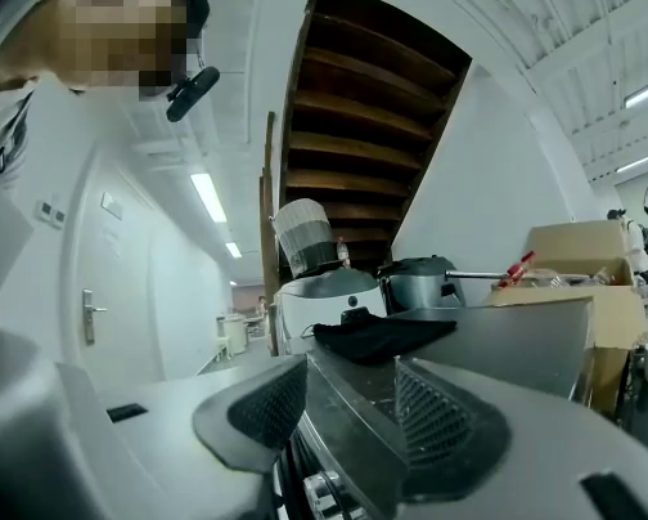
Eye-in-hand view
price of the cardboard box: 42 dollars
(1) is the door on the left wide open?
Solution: no, it's shut
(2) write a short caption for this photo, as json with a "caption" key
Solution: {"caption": "a gripper's view of a cluttered table with a black cloth, with stairs and a white hallway behind"}
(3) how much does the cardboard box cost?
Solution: 42 dollars
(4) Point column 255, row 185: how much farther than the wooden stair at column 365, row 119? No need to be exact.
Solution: 1.4 meters
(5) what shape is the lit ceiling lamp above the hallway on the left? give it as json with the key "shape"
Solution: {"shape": "long rectangle"}
